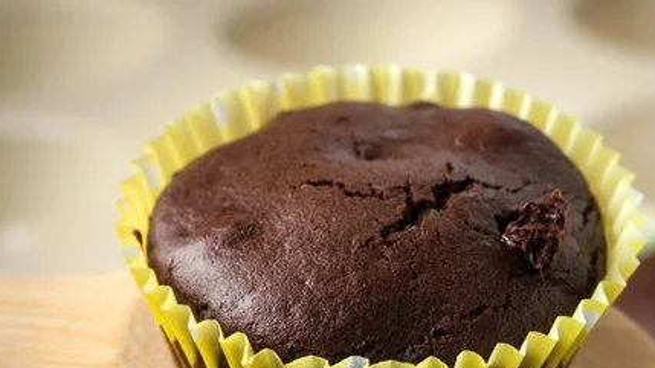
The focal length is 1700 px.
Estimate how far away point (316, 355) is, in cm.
21.9
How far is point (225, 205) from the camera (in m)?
0.230
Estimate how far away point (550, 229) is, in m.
0.223
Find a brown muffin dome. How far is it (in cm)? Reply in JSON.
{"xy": [380, 235], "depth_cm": 22.4}
